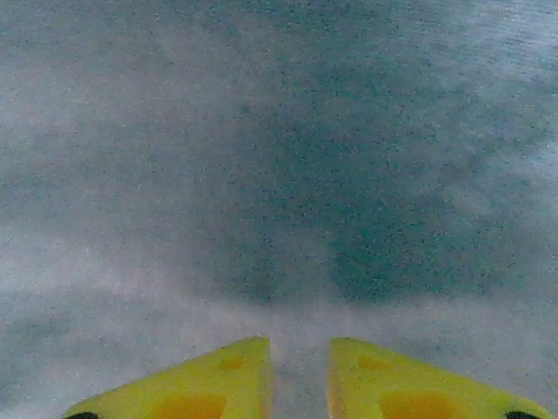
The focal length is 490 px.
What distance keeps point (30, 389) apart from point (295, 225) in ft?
0.266

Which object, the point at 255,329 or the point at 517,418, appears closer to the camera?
the point at 517,418

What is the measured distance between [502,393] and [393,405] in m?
0.015

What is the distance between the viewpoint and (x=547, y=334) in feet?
0.365

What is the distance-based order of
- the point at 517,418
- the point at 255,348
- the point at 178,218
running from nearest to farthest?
the point at 517,418
the point at 255,348
the point at 178,218

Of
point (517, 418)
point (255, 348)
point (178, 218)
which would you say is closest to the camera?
point (517, 418)

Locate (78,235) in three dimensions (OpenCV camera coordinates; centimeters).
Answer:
(-4.4, 0.6, 10.8)

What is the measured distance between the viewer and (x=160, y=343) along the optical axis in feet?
0.388

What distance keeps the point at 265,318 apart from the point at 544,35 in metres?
0.082

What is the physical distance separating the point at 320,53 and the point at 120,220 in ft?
0.180

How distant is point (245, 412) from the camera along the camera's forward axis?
0.066 meters

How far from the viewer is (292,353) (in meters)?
0.117

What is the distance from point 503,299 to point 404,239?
2.7 centimetres

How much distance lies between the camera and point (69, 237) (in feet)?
0.356

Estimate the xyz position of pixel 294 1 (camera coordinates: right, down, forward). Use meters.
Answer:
(0.003, -0.038, 0.087)

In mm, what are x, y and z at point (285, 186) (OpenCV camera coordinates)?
(1, -5, 101)

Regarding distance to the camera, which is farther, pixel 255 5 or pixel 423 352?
pixel 423 352

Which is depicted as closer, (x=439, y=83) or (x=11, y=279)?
(x=439, y=83)

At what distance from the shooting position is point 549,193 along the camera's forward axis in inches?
3.86

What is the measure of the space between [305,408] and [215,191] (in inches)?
2.37

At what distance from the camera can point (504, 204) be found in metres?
0.100

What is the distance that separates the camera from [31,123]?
0.099 m

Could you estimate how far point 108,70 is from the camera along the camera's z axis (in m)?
0.094
